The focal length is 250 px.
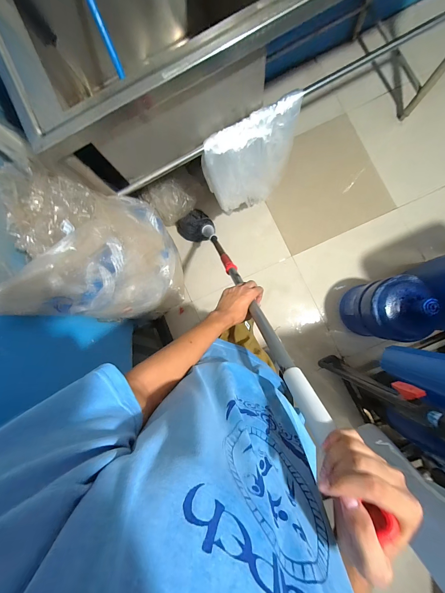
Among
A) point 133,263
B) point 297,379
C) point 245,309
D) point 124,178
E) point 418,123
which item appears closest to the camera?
point 297,379

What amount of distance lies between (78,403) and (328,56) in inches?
72.24

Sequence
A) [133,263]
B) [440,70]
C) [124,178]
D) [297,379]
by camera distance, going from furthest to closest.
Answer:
[440,70] → [124,178] → [133,263] → [297,379]

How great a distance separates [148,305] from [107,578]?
2.821 ft

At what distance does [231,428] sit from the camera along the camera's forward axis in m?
0.28

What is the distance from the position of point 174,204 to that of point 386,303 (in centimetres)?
103.3

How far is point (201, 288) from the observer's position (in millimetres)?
1347

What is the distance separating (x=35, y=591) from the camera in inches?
4.17

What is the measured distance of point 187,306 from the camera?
1359 millimetres

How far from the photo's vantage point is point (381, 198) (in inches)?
51.40

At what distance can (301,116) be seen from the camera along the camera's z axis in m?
1.43

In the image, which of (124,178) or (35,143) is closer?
(35,143)

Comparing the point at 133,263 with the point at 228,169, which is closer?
the point at 133,263

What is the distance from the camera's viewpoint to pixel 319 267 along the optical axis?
4.615 ft

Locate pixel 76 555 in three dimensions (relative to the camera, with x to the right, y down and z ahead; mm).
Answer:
(-71, 126, 122)

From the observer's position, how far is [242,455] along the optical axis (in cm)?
25.0

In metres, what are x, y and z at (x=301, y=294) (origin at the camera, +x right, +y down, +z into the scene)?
(0.416, -0.008, 1.321)

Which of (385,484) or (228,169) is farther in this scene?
(228,169)

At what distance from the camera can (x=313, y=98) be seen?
4.457 feet

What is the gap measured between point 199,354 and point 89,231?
0.42 meters

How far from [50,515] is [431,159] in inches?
74.60

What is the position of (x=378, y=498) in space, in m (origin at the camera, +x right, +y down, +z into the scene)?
(0.129, 0.167, 0.208)

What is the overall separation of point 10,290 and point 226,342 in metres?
0.43
